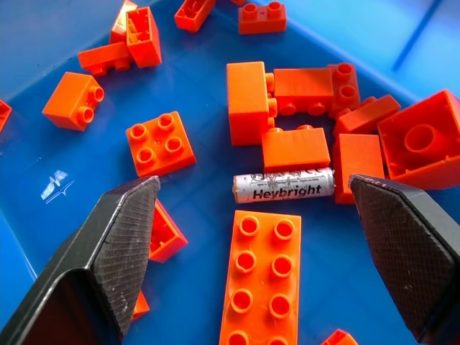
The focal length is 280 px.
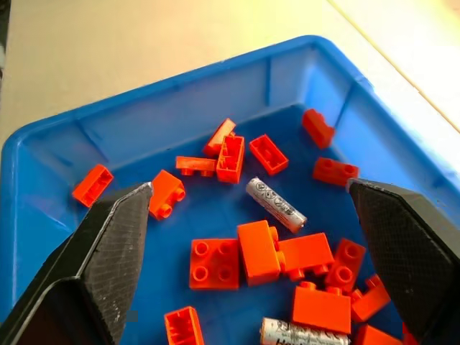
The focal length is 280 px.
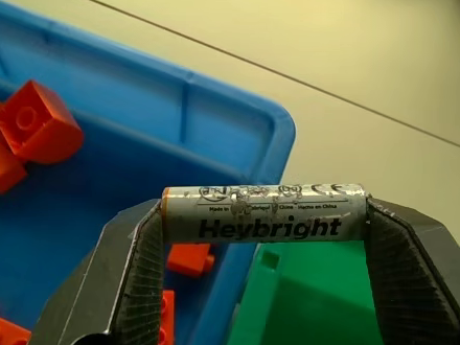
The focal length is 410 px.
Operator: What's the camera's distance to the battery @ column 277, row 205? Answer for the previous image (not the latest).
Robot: 18.9 cm.
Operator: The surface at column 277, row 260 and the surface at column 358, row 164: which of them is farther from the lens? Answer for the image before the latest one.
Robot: The surface at column 358, row 164.
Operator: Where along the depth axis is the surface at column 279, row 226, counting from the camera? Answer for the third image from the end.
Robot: 12.8 cm.
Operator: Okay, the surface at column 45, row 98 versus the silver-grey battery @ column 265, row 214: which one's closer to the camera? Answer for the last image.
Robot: The silver-grey battery @ column 265, row 214.
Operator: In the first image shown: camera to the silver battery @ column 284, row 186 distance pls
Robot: 13.8 cm.
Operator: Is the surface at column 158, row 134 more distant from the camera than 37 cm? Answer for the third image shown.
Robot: No.
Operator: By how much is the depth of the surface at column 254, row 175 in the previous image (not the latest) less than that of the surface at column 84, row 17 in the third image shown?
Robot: 7.1 cm.
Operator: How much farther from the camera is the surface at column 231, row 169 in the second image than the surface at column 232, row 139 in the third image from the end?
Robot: 5.3 cm.
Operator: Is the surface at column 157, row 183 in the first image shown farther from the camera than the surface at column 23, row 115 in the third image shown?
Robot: No.
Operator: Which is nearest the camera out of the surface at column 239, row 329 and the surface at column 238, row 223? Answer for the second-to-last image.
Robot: The surface at column 239, row 329.
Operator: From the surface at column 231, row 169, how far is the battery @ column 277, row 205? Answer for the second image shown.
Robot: 4.4 cm.
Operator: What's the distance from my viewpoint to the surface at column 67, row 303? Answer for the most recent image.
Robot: 6.2 cm.
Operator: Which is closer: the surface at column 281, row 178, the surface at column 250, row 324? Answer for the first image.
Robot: The surface at column 250, row 324.
